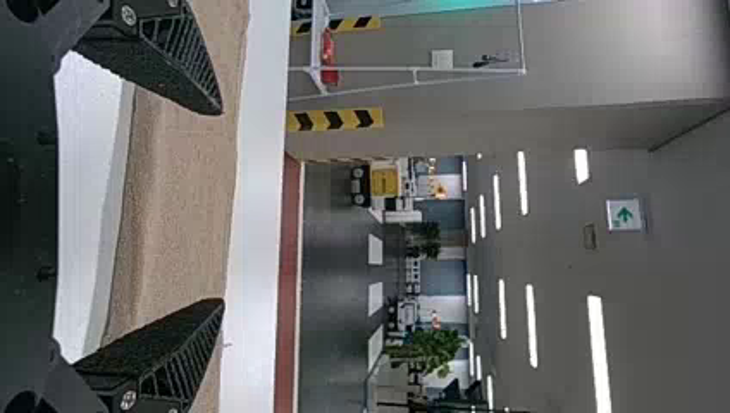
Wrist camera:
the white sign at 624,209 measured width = 0.8 feet
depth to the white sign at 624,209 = 9.2 feet
